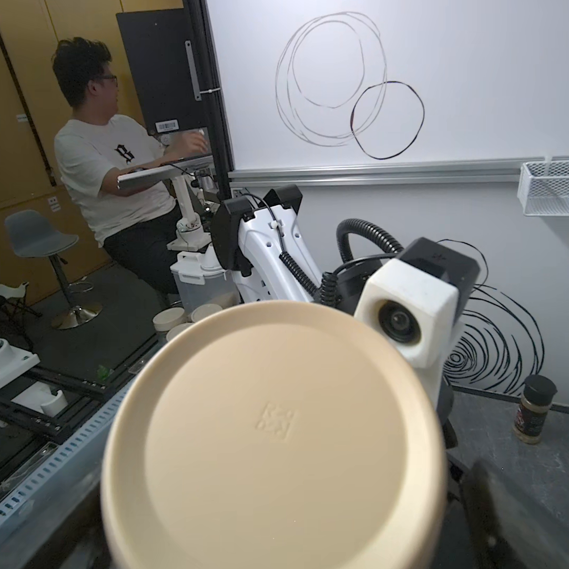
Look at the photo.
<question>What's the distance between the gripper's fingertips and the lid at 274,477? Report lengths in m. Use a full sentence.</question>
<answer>The distance separating the lid at 274,477 from the fingertips is 0.027 m.</answer>
